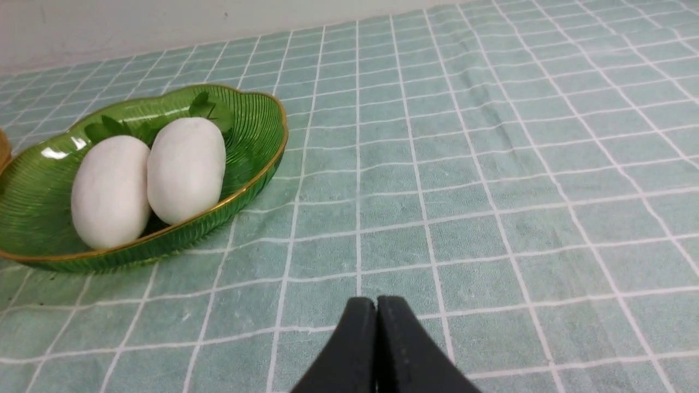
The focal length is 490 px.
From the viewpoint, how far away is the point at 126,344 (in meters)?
0.30

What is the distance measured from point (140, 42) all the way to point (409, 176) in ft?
1.86

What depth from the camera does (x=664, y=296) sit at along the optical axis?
0.880 feet

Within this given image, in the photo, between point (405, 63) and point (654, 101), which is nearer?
point (654, 101)

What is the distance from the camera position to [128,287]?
0.34 meters

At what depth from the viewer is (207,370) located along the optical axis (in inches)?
10.82

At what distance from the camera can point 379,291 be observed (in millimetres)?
300

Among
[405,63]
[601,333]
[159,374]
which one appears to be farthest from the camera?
[405,63]

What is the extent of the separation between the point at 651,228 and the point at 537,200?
0.07 metres

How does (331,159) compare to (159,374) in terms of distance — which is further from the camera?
(331,159)

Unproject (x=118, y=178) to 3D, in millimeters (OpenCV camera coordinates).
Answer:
(-178, -20, 366)

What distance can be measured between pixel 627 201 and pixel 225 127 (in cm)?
35.1

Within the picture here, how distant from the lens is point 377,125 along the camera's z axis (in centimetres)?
46.8

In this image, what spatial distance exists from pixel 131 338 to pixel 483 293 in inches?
8.36

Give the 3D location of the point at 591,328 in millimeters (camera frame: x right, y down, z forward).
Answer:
(120, 64, 259)

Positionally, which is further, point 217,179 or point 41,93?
point 41,93

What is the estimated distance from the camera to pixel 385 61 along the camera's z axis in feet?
1.94

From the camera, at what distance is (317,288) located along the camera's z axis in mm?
311

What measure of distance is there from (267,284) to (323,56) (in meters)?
0.41

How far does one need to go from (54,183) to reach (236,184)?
170 mm

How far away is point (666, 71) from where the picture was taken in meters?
0.46

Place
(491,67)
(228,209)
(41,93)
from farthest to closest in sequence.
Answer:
(41,93), (491,67), (228,209)

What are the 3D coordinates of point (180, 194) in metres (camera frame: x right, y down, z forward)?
(-0.128, -0.008, 0.354)
